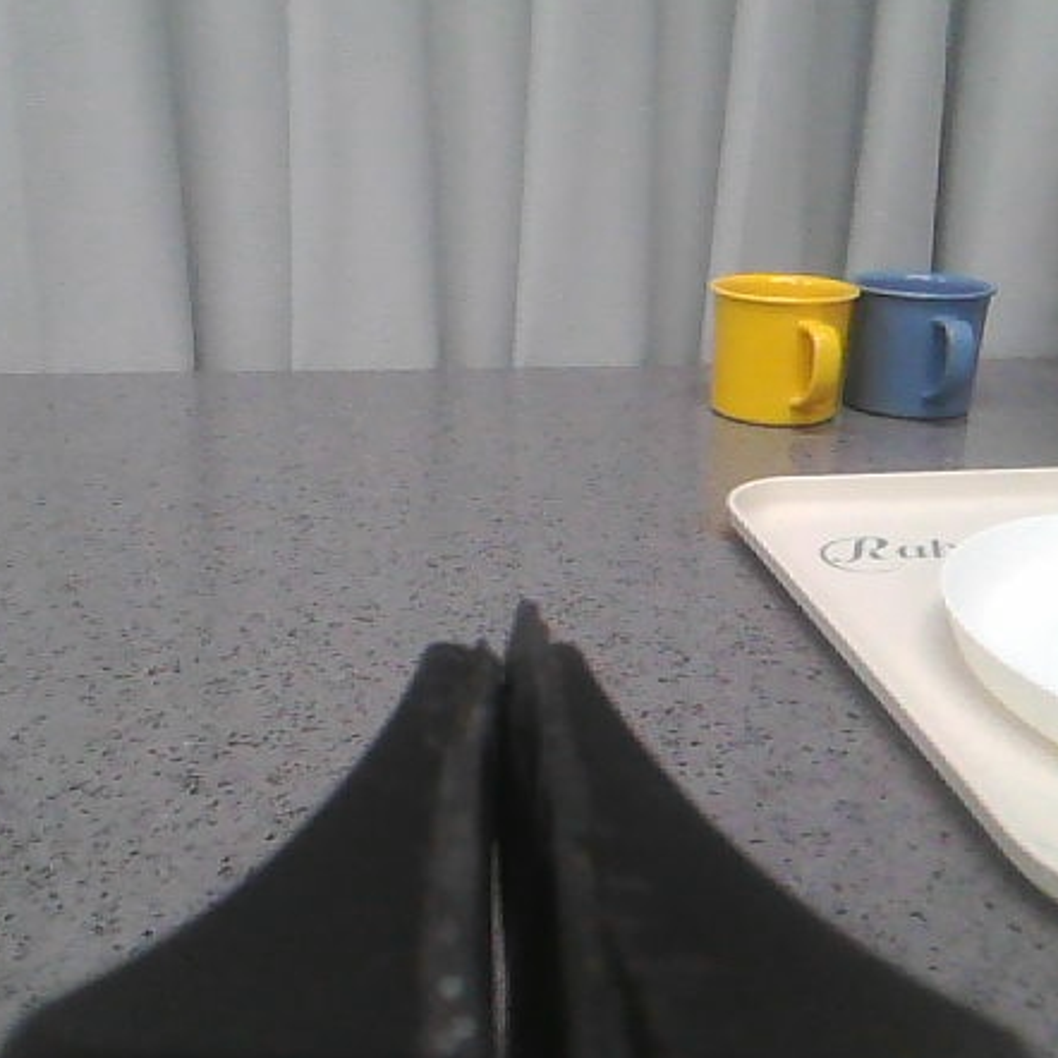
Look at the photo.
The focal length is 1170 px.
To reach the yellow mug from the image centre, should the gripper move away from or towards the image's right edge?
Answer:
towards
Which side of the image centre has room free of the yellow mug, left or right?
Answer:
left
